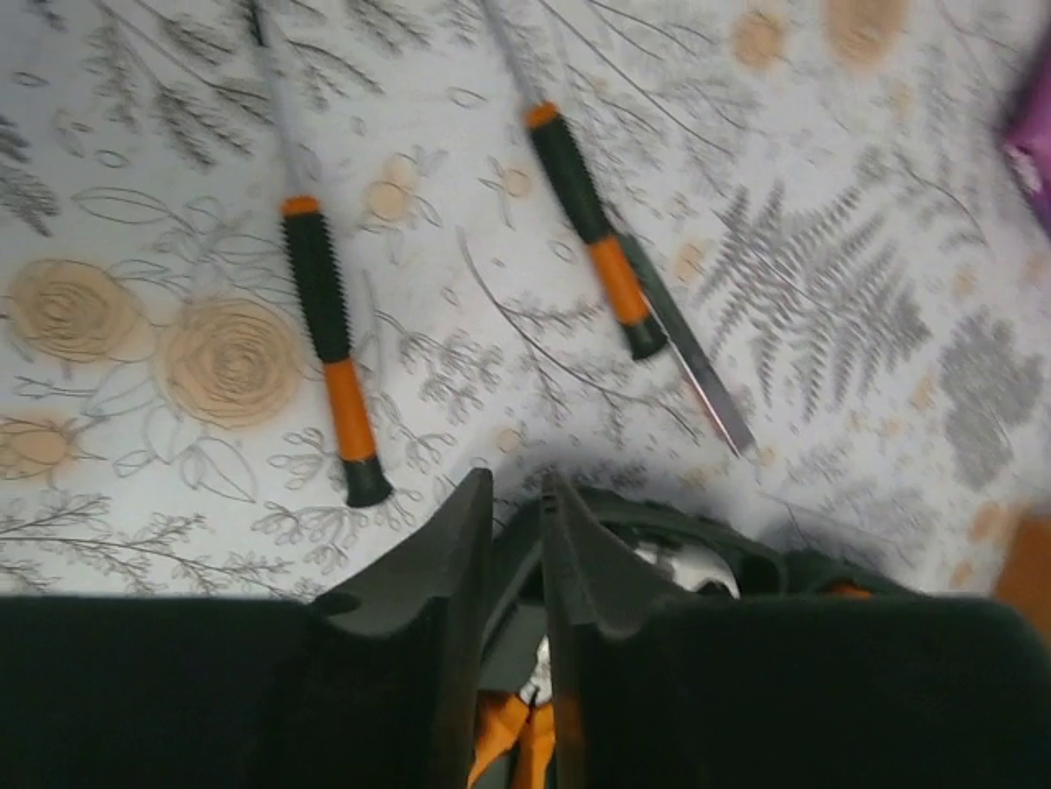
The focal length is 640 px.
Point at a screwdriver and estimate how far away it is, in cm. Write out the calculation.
Location: (307, 242)
Endpoints: (289, 258), (332, 247)
Apparent size = sqrt((332 - 289)^2 + (258 - 247)^2) = 44 px
Actual size: about 1.2 cm
Distance from the camera = focal length * actual size / apparent size = 640 * 1.2 / 44 = 17.5 cm
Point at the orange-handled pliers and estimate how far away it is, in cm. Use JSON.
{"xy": [513, 719], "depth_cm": 24.0}
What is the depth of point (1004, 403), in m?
0.374
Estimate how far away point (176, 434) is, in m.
0.181
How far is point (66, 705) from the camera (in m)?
0.031
